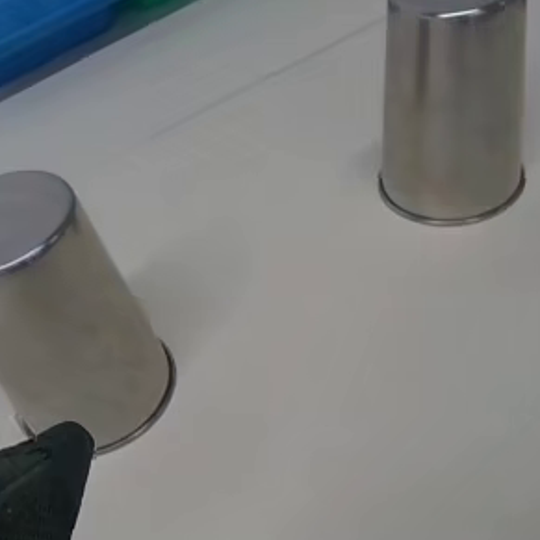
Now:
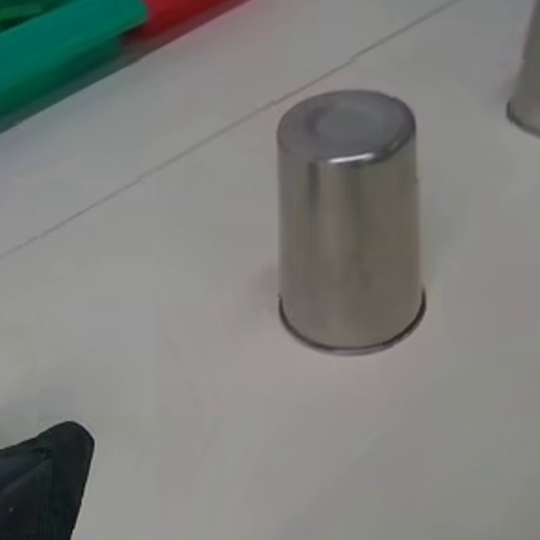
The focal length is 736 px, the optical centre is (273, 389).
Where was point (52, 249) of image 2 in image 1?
[200, 130]
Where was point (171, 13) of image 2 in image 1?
out of view
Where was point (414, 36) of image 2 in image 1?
out of view
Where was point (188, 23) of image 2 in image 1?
out of view
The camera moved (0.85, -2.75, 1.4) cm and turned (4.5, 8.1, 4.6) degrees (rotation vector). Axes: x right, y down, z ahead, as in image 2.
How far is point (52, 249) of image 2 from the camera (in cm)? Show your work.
In image 1: (200, 130)
Lens distortion: small
Corrected for the turn = (200, 130) rotated by (-4.5, -8.1, -4.6) degrees = (77, 198)
Disparity in y = 198 - 249 = -51 px
Pixels from centre = 198 - 389 = -191 px
Depth = (focal length * move down - pixels from centre * move ahead) / disparity = (736 * (-2.75) - (-191) * 1.4) / (-51) = (-2024 - (-267.4)) / (-51) = -1756.6 / (-51) = 34.4 cm
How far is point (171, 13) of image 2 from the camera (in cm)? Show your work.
In image 1: out of view, so can't triangulate
Depth by eye: about 47.3 cm
